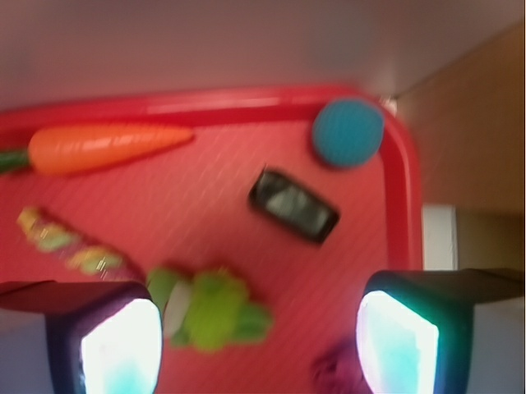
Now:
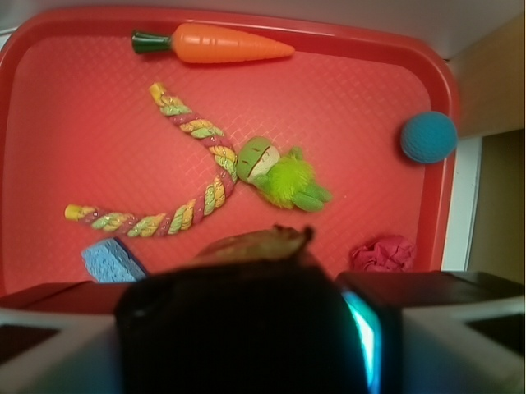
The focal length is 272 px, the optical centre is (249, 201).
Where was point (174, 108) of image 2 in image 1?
[51, 241]
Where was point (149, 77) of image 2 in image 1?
[21, 199]
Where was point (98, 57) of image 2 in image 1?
out of view
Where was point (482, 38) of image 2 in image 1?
[439, 71]
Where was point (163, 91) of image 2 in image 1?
[34, 219]
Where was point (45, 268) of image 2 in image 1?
out of view
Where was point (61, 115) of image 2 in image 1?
out of view
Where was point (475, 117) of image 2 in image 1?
[442, 182]
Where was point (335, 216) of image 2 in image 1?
[285, 327]
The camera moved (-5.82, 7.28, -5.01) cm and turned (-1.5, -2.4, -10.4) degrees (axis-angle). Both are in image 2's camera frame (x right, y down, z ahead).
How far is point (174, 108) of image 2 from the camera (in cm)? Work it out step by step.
In image 1: (51, 241)
Lens distortion: too large to triangulate
Depth by eye: about 21.7 cm
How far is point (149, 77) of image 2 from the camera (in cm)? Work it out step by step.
In image 1: (21, 199)
Lens distortion: too large to triangulate
Depth by eye: about 22.7 cm
